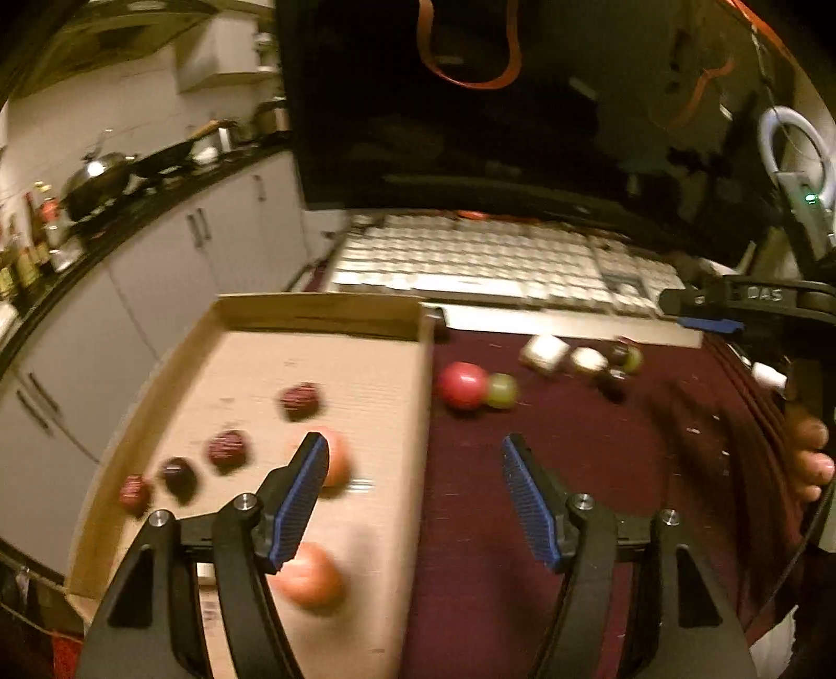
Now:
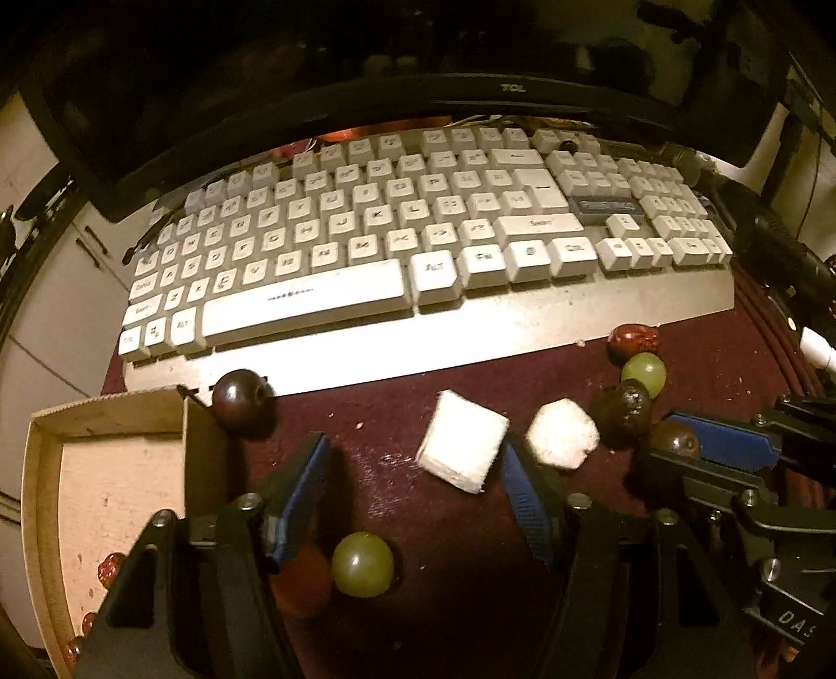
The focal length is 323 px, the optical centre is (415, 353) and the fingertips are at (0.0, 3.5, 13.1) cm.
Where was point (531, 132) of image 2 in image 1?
[587, 237]
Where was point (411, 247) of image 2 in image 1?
[525, 278]
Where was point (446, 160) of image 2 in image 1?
[540, 243]
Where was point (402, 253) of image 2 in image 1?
[520, 280]
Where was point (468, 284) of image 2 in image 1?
[549, 300]
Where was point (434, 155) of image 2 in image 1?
[534, 239]
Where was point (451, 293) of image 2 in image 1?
[541, 302]
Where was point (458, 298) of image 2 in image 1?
[543, 306]
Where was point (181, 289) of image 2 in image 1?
[390, 263]
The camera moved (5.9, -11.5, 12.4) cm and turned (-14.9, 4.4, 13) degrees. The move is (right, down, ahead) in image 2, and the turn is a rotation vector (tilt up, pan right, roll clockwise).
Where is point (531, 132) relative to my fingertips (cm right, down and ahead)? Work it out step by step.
In image 1: (587, 237)
Lens distortion: too large to triangulate
Depth ≈ 18.4 cm
Right of the camera ≈ 8.5 cm
Down from the camera ≈ -16.1 cm
Offset = (right, down, depth) - fingertips = (8.5, -16.1, 18.4) - (0.0, 3.5, 13.1) = (8.5, -19.6, 5.3) cm
If I closed now, would that point be between the fingertips? no
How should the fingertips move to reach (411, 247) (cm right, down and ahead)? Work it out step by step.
In image 1: (525, 278)
Lens distortion: too large to triangulate
Depth ≈ 14.1 cm
Right of the camera ≈ -0.1 cm
Down from the camera ≈ -4.8 cm
Offset = (right, down, depth) - fingertips = (-0.1, -4.8, 14.1) - (0.0, 3.5, 13.1) = (-0.1, -8.3, 1.0) cm
If I closed now, would that point be between the fingertips? no
